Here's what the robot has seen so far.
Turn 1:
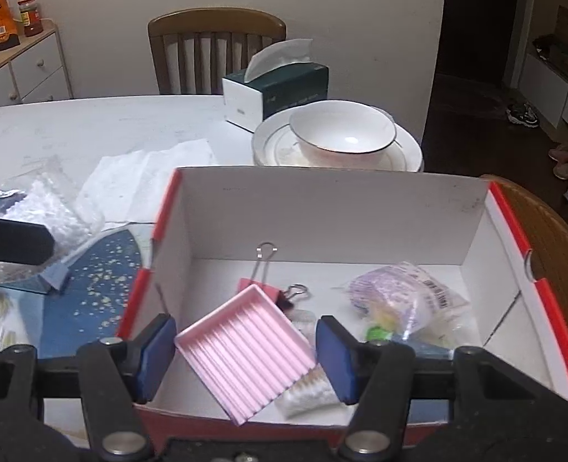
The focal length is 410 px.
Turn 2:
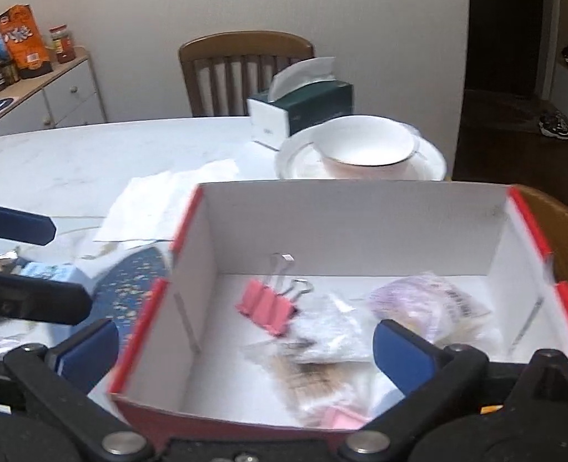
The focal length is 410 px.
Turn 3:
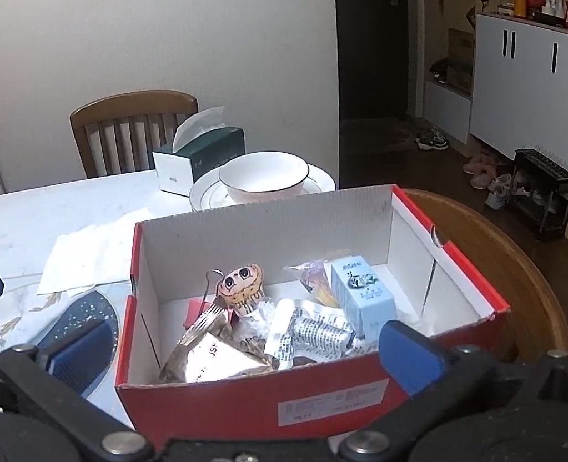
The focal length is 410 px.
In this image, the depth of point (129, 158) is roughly 54.3 in.
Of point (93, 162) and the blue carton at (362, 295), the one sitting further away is point (93, 162).
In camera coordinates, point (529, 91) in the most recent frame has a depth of 73.0 in.
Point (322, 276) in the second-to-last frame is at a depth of 15.9 in.
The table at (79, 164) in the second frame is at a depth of 25.2 in.
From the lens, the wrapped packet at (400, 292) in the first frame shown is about 12.0 in away.
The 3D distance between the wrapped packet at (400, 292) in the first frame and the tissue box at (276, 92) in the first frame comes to 14.3 in.
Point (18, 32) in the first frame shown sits 43.3 in from the camera.
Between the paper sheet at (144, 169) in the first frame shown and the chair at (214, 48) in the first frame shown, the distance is 34.8 in.
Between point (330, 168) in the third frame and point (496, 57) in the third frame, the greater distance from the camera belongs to point (496, 57) in the third frame.
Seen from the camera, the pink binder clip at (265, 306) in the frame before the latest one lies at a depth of 14.1 in.
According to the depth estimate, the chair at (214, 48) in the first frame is 48.6 in from the camera.
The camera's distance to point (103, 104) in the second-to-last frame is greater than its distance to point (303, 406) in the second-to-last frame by 44.9 in.
